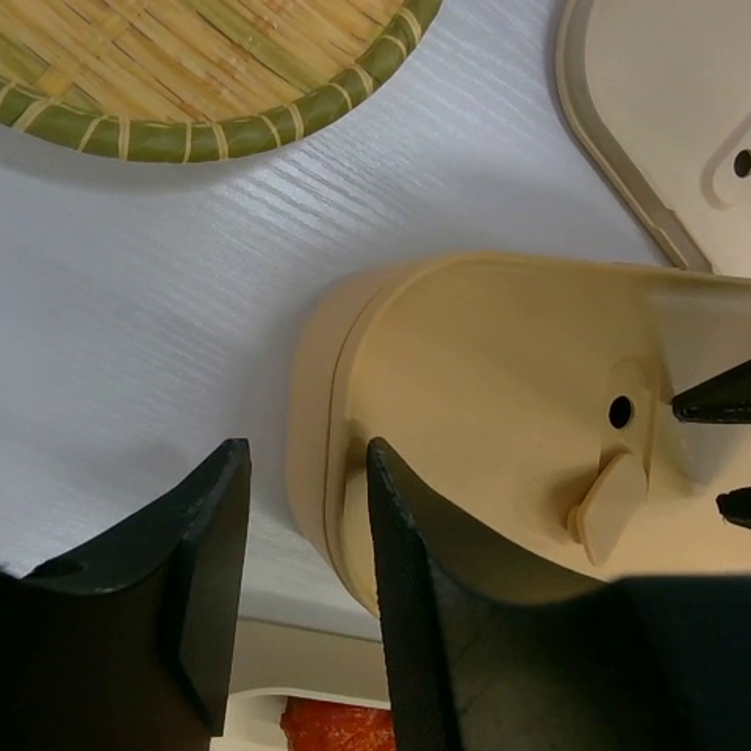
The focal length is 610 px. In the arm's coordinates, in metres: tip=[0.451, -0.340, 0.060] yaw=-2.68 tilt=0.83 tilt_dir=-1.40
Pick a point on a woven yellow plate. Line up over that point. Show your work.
Woven yellow plate: at (125, 79)
Going straight down, the gripper lands at: (300, 453)
Offset right in the image ≈ -0.038 m
Offset up in the image ≈ 0.092 m
Image right, in the arm's axes = (cos(yaw), sin(yaw)) = (cos(-2.68), sin(-2.68)) = (-0.895, -0.445)
Image up, in the arm's axes = (-sin(yaw), cos(yaw)) = (0.445, -0.895)
Move = offset right × image right + offset up × image up = -0.038 × (-0.895, -0.445) + 0.092 × (0.445, -0.895) = (0.075, -0.065) m
Target = tip + move = (0.451, -0.340) + (0.075, -0.065) = (0.526, -0.405) m
Distance to move = √(0.075² + (-0.065)²) = 0.099 m
Lined up before moving (within 0.02 m)? 0.099 ≥ 0.02, so no
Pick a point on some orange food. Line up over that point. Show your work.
Orange food: at (316, 726)
Going straight down, the gripper lands at: (300, 453)
Offset right in the image ≈ 0.008 m
Offset up in the image ≈ -0.082 m
Image right, in the arm's axes = (cos(yaw), sin(yaw)) = (cos(-2.68), sin(-2.68)) = (-0.895, -0.445)
Image up, in the arm's axes = (-sin(yaw), cos(yaw)) = (0.445, -0.895)
Move = offset right × image right + offset up × image up = 0.008 × (-0.895, -0.445) + (-0.082) × (0.445, -0.895) = (-0.044, 0.070) m
Target = tip + move = (0.451, -0.340) + (-0.044, 0.070) = (0.407, -0.270) m
Distance to move = √((-0.044)² + 0.070²) = 0.083 m
Lined up before moving (within 0.02 m)? 0.083 ≥ 0.02, so no
